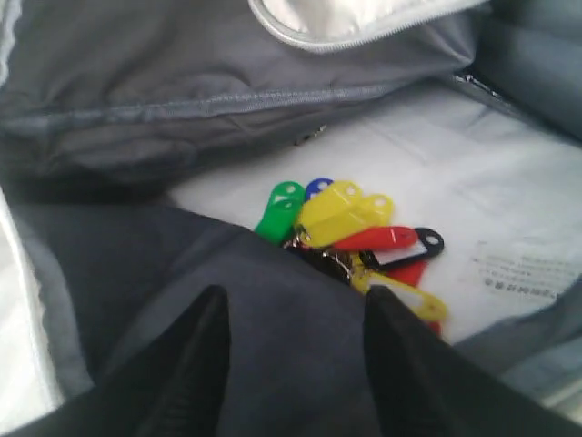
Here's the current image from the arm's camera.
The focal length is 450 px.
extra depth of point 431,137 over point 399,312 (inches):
6.9
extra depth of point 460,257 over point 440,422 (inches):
5.9
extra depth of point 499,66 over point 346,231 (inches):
2.3
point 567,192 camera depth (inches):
8.9
